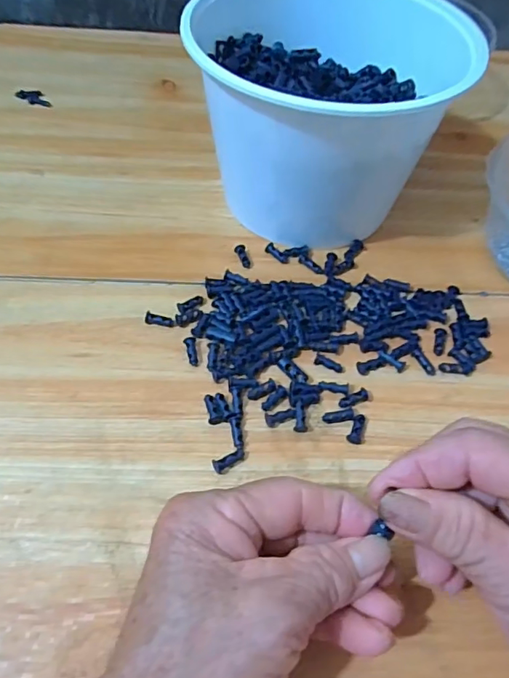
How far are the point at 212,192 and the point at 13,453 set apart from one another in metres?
0.217

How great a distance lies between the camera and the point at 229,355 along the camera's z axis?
0.289m

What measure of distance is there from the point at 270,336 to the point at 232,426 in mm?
60

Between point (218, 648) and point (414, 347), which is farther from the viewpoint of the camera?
point (414, 347)

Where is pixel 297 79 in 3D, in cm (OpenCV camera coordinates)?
(2.7, -16.7, 33.0)

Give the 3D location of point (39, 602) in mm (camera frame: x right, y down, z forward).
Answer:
(-94, 115, 224)

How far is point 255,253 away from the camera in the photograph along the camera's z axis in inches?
13.34

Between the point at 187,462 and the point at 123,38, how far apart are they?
0.430 m

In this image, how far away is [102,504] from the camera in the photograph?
0.803 ft

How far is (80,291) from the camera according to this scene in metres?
0.312

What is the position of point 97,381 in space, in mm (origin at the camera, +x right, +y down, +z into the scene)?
(-85, 23, 278)

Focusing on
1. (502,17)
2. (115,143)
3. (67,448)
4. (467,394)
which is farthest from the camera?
(502,17)

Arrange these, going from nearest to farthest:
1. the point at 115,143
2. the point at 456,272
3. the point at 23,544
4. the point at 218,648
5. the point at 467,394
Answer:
the point at 218,648
the point at 23,544
the point at 467,394
the point at 456,272
the point at 115,143

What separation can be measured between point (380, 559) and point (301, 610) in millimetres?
46

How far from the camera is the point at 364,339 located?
0.304m

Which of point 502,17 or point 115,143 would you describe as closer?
point 115,143

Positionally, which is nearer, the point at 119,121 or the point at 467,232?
the point at 467,232

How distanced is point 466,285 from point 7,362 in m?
0.283

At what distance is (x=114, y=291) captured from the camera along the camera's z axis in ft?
1.030

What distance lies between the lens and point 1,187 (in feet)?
1.183

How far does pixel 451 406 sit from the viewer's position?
0.283m

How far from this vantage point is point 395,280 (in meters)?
0.331

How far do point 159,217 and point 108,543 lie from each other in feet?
0.688
